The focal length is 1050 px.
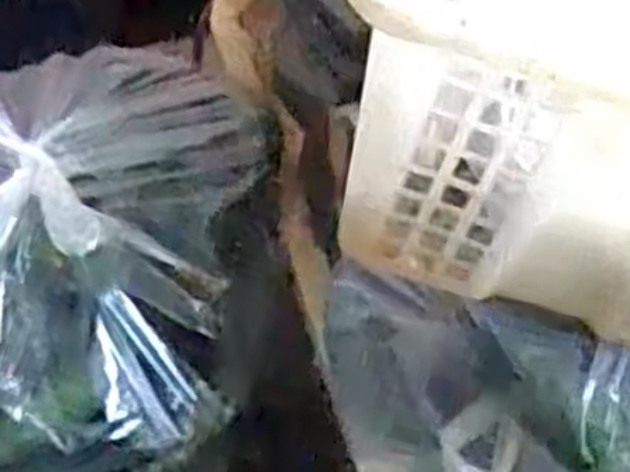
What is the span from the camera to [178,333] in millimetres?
610

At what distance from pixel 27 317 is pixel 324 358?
0.171 meters

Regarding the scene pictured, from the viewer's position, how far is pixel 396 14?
1.006ft

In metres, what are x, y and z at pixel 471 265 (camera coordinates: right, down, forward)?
(0.064, 0.012, 0.430)

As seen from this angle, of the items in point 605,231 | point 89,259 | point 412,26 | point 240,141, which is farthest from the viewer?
point 240,141

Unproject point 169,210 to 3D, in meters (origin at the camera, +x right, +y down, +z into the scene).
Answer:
(-0.086, -0.016, 0.636)

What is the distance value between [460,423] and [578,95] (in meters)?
0.258

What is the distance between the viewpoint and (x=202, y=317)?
613 millimetres

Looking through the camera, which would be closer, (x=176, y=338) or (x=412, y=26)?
(x=412, y=26)

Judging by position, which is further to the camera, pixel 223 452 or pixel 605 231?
pixel 223 452

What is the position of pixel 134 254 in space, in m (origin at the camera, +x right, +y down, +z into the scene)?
(-0.101, 0.010, 0.602)

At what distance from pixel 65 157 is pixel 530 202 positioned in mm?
372

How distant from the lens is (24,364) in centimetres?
60.6

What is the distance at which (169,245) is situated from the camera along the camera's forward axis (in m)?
0.621

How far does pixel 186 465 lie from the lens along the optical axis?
2.063 ft

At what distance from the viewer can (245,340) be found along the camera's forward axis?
625 millimetres

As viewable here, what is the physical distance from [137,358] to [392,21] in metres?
0.344

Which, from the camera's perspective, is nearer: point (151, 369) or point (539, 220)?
point (539, 220)

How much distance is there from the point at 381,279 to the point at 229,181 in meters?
0.117

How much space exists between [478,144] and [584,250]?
0.074 meters

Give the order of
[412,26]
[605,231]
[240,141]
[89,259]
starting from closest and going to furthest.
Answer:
[412,26]
[605,231]
[89,259]
[240,141]

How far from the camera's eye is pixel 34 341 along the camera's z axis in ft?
1.993

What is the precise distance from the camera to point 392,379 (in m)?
0.566
